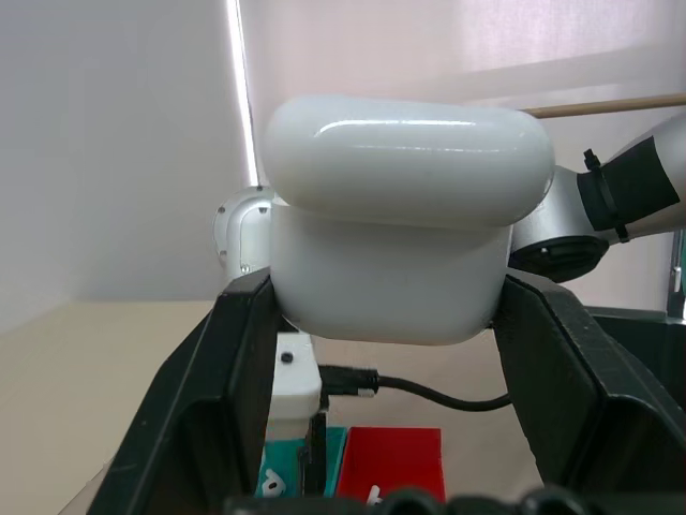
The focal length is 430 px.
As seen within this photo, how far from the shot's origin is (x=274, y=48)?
0.923 metres

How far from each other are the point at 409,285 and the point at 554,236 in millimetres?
217

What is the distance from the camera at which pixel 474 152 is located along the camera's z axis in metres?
0.068

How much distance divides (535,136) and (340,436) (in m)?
0.292

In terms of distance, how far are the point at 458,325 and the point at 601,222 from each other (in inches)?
9.00

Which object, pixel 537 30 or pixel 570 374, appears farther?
pixel 537 30

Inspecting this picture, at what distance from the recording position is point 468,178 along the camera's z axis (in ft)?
0.225

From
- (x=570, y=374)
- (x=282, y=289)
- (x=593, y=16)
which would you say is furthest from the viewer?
(x=593, y=16)

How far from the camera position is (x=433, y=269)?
0.085 metres

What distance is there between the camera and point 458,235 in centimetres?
8.2

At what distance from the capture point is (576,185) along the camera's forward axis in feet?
0.907

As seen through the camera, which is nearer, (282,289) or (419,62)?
(282,289)

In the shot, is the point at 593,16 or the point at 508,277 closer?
the point at 508,277

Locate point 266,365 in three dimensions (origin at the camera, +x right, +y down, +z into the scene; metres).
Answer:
(-0.016, 0.021, 0.086)

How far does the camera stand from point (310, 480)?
25.3cm

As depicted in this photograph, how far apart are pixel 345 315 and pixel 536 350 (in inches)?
1.47

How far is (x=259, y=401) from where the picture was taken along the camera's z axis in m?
0.077

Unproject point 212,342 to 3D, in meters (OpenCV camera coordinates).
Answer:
(-0.021, 0.013, 0.068)

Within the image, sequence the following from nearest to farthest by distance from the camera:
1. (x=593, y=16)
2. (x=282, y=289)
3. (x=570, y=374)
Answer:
(x=570, y=374), (x=282, y=289), (x=593, y=16)

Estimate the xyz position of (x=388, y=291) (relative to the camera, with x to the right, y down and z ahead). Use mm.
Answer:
(9, 7, 88)

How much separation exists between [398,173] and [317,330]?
0.041m

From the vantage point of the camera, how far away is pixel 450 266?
0.085 m

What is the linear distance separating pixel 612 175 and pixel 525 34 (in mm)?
743
